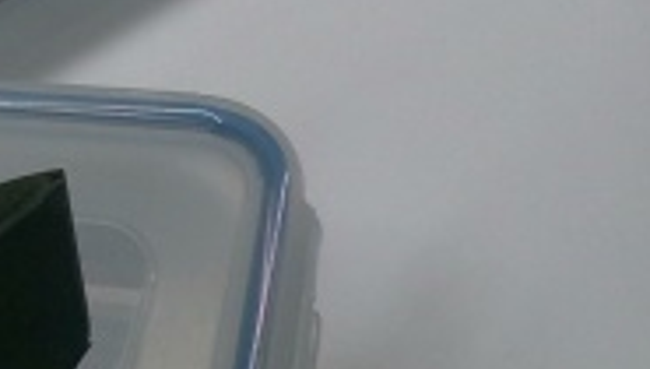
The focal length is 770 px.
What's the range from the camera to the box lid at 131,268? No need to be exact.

~19 centimeters

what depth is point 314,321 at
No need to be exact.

~19 centimeters

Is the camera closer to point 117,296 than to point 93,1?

yes

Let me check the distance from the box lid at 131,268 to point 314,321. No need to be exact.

~5 centimeters

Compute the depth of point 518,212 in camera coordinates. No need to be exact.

~21 centimeters

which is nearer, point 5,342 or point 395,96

point 5,342

